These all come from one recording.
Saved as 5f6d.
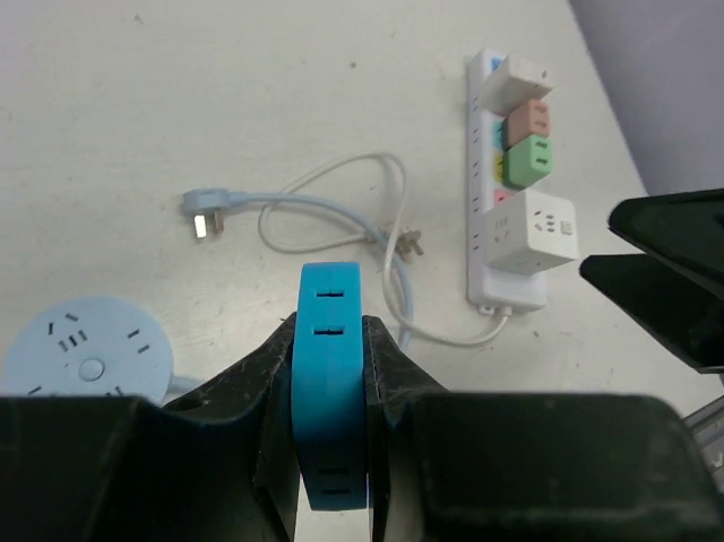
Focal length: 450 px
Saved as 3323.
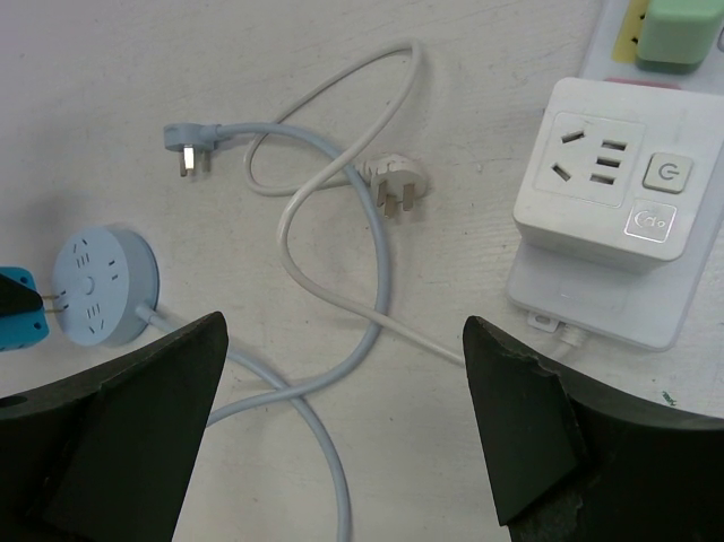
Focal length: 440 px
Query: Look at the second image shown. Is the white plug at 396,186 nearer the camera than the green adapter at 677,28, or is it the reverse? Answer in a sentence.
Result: The green adapter is the nearer one.
